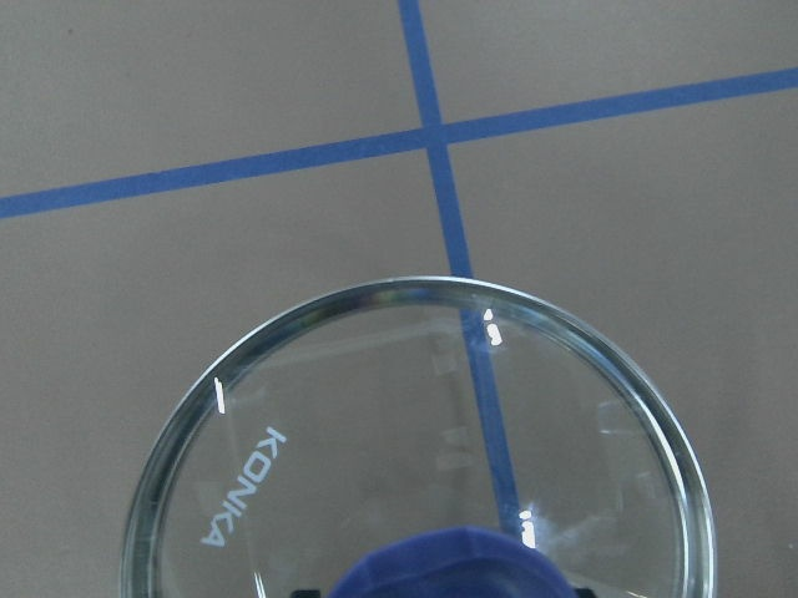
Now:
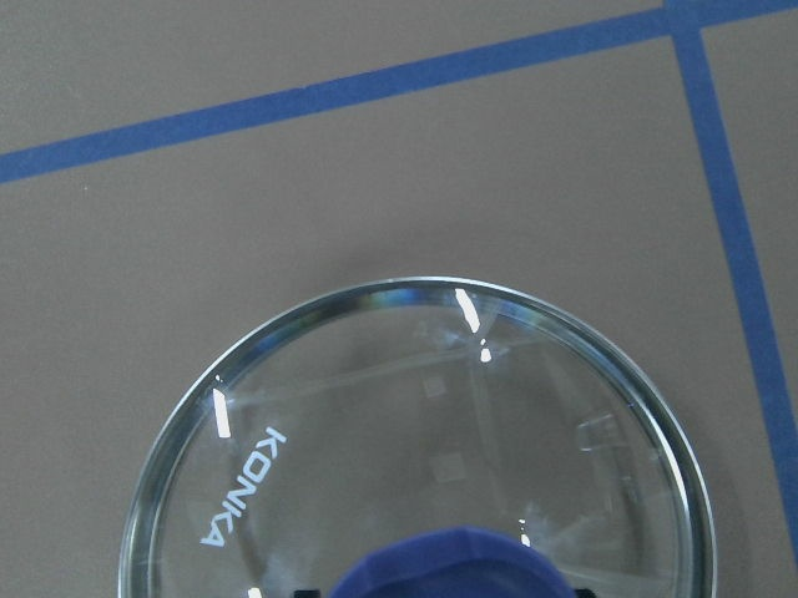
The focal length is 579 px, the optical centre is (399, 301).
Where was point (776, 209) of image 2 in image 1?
[495, 274]
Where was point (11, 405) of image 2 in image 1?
out of view
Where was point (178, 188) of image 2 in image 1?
[61, 239]
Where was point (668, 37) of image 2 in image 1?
[424, 149]
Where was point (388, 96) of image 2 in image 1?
[221, 180]
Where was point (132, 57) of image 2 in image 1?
[35, 143]
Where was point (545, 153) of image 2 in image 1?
[332, 227]
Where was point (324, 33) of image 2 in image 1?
[177, 133]
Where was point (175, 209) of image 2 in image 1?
[56, 254]
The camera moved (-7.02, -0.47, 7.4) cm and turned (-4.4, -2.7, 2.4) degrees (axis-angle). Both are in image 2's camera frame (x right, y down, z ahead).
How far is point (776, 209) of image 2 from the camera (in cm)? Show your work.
Same point in image 1: (495, 274)
Lens distortion: small
Corrected for the turn = (495, 274) rotated by (4.4, 2.7, -2.4) degrees = (522, 224)
Parallax in x = 522 - 776 = -254 px
Pixels from centre = 522 - 399 = 123 px
Depth = (focal length · move right - pixels from centre · move ahead) / parallax = (579 · (-7.02) - 123 · 7.4) / (-254) = (-4064.58 - 910.2) / (-254) = -4974.78 / (-254) = 19.6 cm
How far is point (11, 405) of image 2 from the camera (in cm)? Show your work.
Same point in image 1: out of view, so can't triangulate
Depth by eye ≈ 20.0 cm
